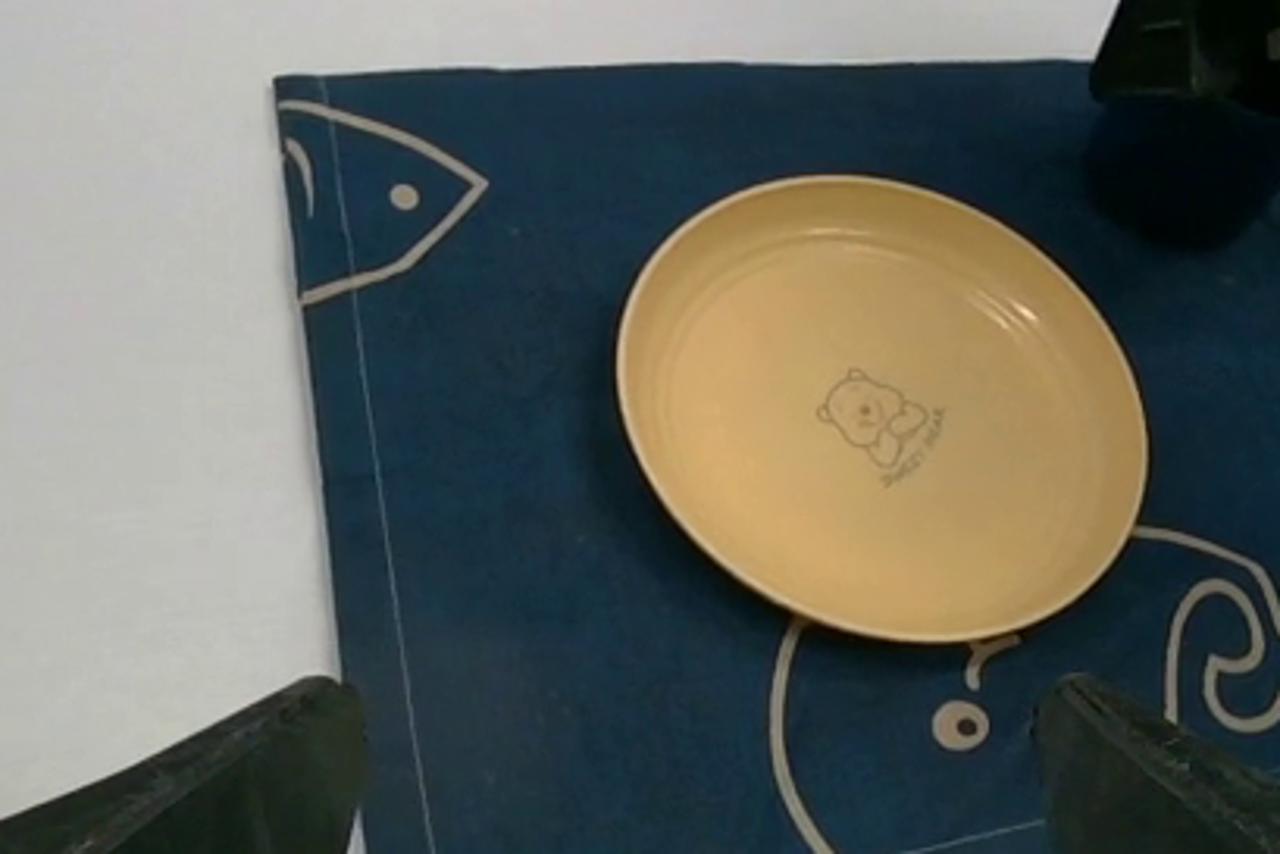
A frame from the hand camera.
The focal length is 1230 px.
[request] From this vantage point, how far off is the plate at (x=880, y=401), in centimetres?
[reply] 46.7 cm.
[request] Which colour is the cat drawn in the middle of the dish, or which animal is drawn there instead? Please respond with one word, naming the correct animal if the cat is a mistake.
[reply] Bear
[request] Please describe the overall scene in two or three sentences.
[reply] A round dish with a small bear drawing at its centre rests on a dark cloth decorated with pale line drawings, including a fish-like shape. The cloth lies on a plain white surface. Dark gripper fingers extend into the view from the lower corners, and another dark object is partly visible at the upper right.
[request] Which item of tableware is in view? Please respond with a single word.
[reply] Plate
